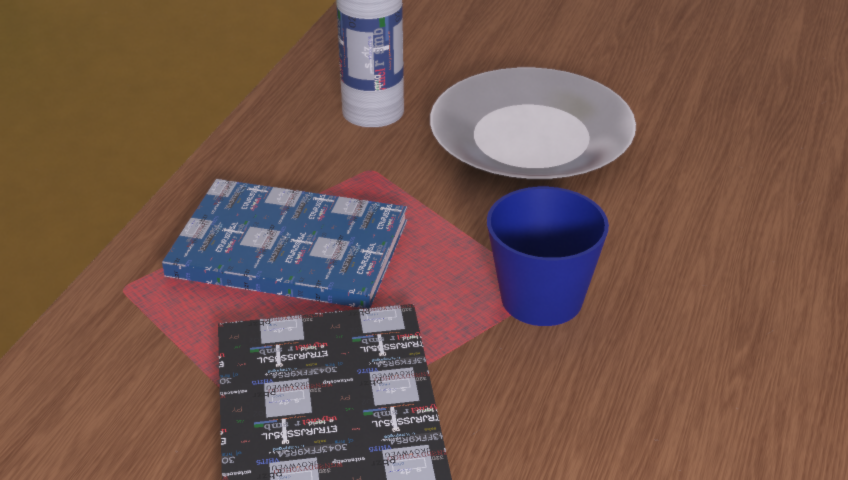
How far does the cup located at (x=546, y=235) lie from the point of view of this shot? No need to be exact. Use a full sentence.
The camera sees the cup located at (x=546, y=235) at a depth of 98 centimetres.
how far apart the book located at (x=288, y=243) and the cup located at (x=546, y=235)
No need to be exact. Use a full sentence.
The real-world distance between the book located at (x=288, y=243) and the cup located at (x=546, y=235) is approximately 21 centimetres.
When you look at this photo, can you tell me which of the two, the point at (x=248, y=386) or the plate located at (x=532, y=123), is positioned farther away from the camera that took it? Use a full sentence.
Of the point at (x=248, y=386) and the plate located at (x=532, y=123), the more distant from the viewpoint is the plate located at (x=532, y=123).
